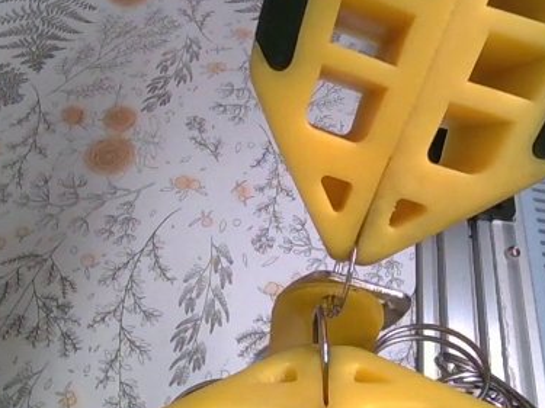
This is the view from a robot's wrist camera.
**Question:** Camera distance of point (343, 221)?
**Answer:** The camera is 9.3 centimetres from point (343, 221).

**Question:** Camera distance of point (505, 295)?
**Answer:** The camera is 42.4 centimetres from point (505, 295).

**Question:** Camera distance of point (321, 360)?
**Answer:** The camera is 8.5 centimetres from point (321, 360).

**Question:** Camera distance of point (44, 63)?
**Answer:** The camera is 52.7 centimetres from point (44, 63).

**Question:** Camera distance of point (396, 87)?
**Answer:** The camera is 8.1 centimetres from point (396, 87).

